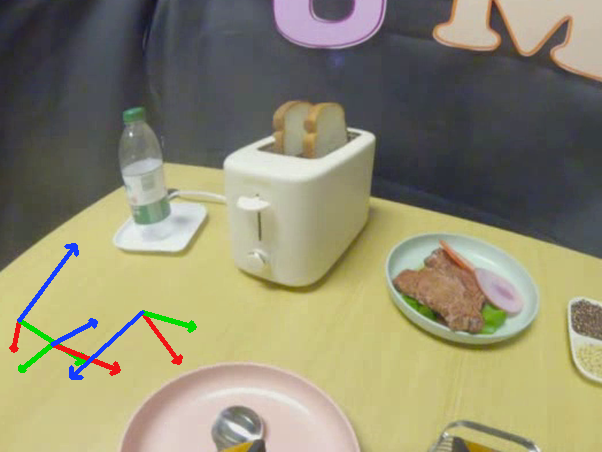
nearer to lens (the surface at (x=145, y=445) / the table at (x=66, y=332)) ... the surface at (x=145, y=445)
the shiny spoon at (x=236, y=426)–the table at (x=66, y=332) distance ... 283 mm
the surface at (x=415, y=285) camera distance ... 415 mm
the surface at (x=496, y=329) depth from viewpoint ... 366 mm
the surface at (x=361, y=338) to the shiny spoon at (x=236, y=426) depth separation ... 110 mm
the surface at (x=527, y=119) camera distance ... 541 mm
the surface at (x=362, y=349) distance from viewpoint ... 369 mm
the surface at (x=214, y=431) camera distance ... 272 mm
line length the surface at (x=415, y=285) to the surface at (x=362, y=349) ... 108 mm
